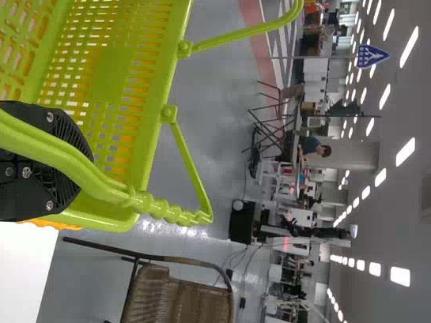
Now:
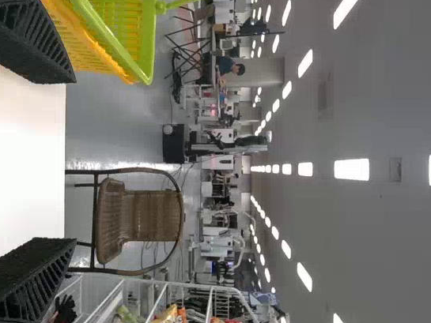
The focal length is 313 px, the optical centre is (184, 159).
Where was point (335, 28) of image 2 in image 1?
out of view
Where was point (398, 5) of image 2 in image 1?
out of view
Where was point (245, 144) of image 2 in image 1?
[324, 235]
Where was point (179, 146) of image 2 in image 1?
[247, 226]
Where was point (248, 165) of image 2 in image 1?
[327, 252]
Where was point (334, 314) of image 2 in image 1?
out of view
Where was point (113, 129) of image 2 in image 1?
[176, 201]
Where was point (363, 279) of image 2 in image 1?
out of view
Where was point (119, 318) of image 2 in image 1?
out of view
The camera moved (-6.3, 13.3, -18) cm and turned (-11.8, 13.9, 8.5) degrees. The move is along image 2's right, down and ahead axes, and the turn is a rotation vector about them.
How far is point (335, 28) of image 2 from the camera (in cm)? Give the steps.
Same point in image 1: out of view, so can't triangulate
Depth by eye ≈ 489.1 cm
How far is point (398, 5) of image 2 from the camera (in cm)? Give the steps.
Same point in image 1: out of view, so can't triangulate
Depth by eye ≈ 317.8 cm
